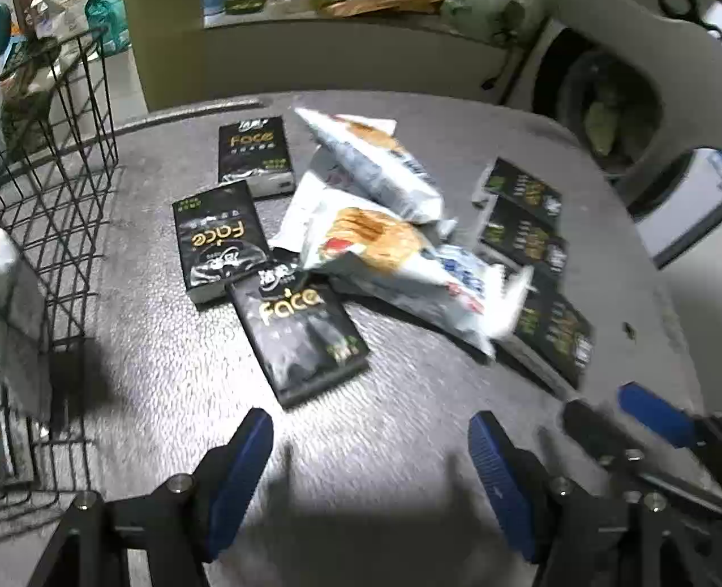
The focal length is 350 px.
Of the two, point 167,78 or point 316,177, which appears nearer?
point 316,177

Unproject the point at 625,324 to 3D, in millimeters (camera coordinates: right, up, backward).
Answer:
(204, -19, -209)

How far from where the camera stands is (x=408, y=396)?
164mm

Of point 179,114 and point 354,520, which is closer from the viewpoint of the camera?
point 354,520

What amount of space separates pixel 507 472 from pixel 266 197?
198 mm

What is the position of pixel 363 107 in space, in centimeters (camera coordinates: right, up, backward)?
(0.1, 16.1, -26.8)

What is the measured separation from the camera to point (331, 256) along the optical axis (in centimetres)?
15.0

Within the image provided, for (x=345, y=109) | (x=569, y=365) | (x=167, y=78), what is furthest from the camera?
(x=167, y=78)

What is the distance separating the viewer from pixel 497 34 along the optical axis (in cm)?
63.5

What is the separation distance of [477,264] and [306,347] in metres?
0.099

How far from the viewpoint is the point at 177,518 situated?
58 mm

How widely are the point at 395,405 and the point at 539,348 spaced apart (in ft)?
0.259

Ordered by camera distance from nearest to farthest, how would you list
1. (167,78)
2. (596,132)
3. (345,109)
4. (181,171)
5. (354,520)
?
(354,520) → (181,171) → (345,109) → (167,78) → (596,132)

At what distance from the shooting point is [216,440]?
0.142 m

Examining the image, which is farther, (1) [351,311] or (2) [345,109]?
(2) [345,109]

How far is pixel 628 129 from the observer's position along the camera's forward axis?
1.659ft

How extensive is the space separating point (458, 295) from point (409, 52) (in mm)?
754

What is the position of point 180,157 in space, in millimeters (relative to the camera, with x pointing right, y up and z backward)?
(-134, 103, -218)

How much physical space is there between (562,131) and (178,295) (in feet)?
1.351

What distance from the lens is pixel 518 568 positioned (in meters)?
0.126

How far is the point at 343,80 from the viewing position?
2.304 feet

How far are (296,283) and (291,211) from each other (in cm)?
5.5

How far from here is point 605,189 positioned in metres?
0.285
